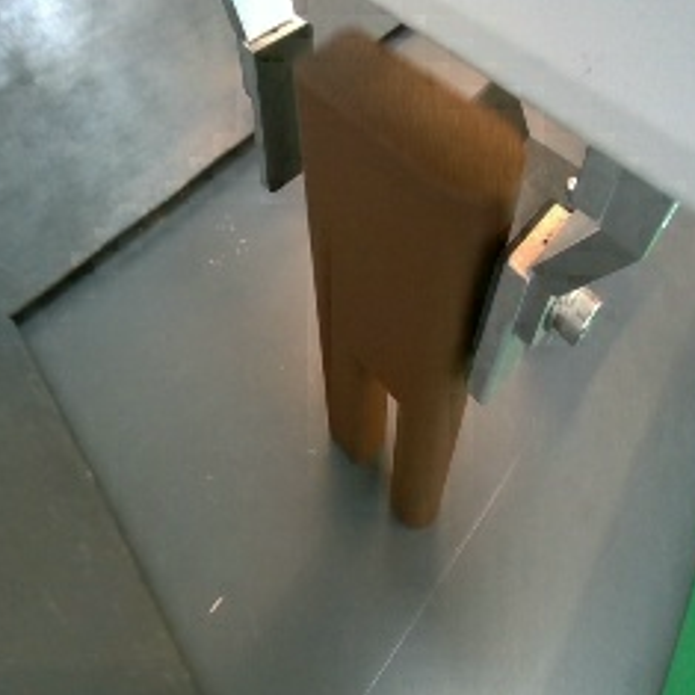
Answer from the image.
Could you estimate how far the spot at pixel [252, 569] is from the camera? It's roughly 0.212m from the lens.
Identify whichever of the spot at pixel [19, 421] and the spot at pixel [409, 175] lies farther from the camera. The spot at pixel [19, 421].
The spot at pixel [344, 524] and the spot at pixel [104, 255]: how much farther off is the second one? by 0.081m
Depth to the spot at pixel [110, 196], please. I'd estimate 0.297m.
How distant is the spot at pixel [110, 196] from the spot at pixel [252, 569]? About 0.204m.
For this image, determine the depth of the spot at pixel [492, 622]. The camera is 0.199m from the spot at pixel [492, 622].
